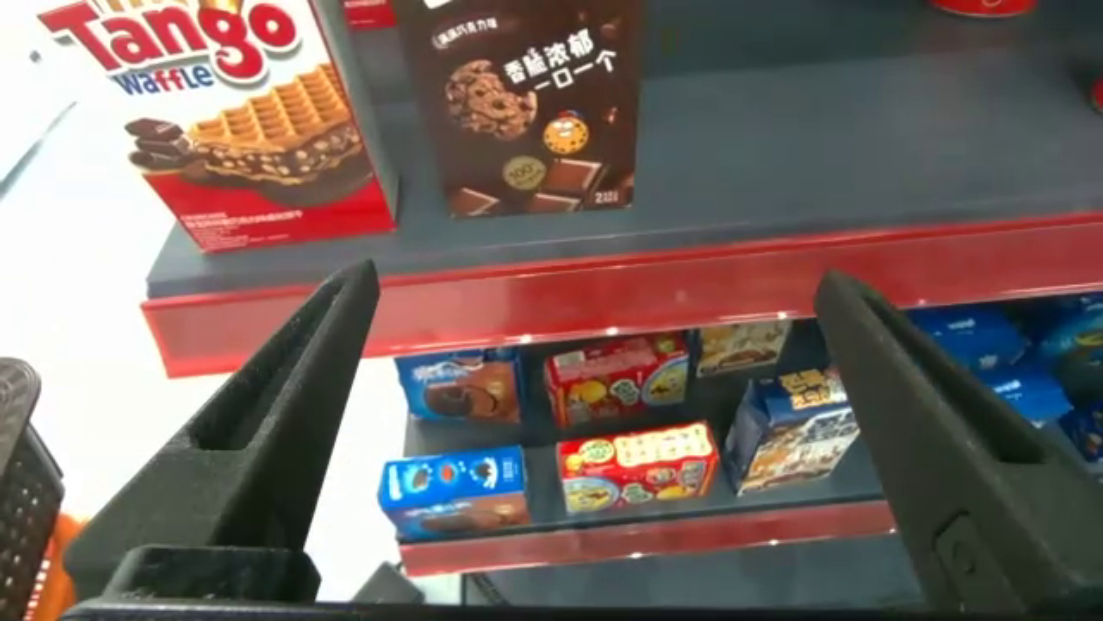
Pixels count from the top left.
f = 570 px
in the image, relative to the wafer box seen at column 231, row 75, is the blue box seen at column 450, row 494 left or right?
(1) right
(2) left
1

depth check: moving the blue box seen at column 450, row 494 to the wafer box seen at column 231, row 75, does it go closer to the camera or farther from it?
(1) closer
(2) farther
1

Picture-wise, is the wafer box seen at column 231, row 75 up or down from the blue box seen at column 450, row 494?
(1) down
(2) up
2

